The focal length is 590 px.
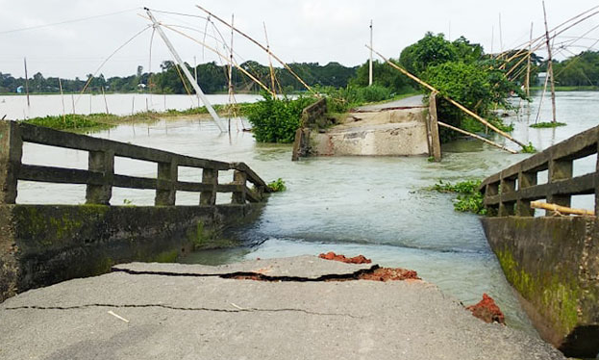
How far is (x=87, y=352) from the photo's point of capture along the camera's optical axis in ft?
11.4

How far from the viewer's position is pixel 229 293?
176 inches

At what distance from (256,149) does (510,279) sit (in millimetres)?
16202

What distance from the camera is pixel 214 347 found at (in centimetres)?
352

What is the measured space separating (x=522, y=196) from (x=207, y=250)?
388cm

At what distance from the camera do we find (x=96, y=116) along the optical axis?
128ft

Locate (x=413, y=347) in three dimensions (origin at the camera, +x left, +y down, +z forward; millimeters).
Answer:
(-672, 980, 3458)

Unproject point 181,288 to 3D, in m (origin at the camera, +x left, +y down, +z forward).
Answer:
(0.92, 0.84, 4.61)

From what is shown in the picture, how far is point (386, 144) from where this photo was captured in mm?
18086

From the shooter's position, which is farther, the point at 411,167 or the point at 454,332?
the point at 411,167

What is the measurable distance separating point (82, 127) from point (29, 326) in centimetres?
3030

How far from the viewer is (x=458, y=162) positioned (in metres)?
16.8

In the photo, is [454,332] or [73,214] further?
[73,214]

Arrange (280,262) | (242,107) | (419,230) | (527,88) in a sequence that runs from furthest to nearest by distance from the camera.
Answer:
(242,107) → (527,88) → (419,230) → (280,262)

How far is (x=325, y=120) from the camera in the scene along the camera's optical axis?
20.0m

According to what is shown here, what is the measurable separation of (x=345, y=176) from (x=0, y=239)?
35.2 ft

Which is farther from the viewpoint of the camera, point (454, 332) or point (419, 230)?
point (419, 230)

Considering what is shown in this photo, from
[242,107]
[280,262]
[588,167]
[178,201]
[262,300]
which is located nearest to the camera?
[262,300]

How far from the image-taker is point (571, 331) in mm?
3759

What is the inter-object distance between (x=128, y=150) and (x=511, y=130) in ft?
76.3

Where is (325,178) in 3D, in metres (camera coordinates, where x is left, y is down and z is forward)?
(-0.63, -0.04, 14.32)

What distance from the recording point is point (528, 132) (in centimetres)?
2620

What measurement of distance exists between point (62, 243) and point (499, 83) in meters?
22.4
